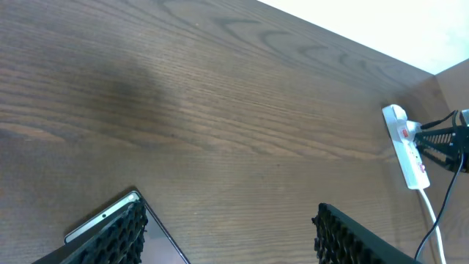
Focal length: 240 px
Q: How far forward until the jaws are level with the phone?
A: Approx. 108 millimeters.
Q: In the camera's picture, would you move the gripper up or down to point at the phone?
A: That's a move down.
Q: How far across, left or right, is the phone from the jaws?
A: 82 millimeters to the left to line up with the phone.
